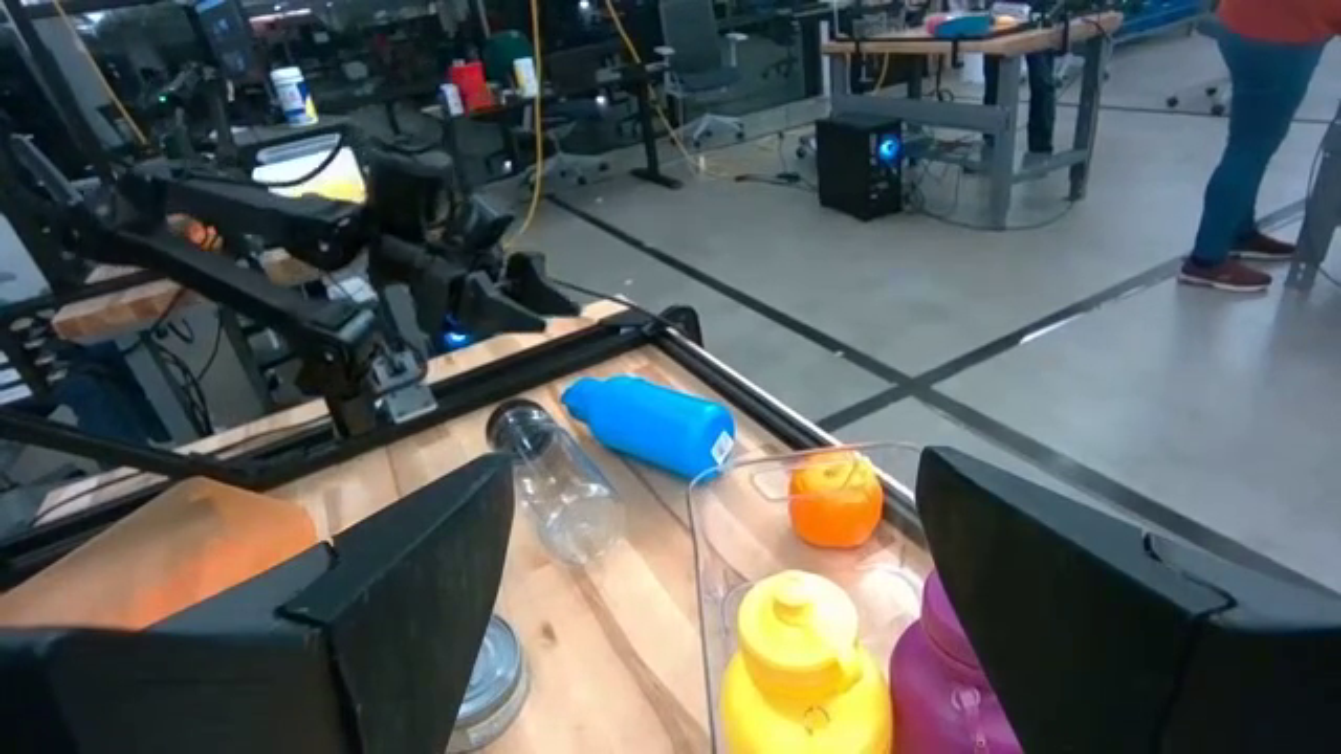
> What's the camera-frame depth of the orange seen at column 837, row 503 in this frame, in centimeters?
About 52.2 centimeters.
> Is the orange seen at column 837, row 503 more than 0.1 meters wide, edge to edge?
Nope.
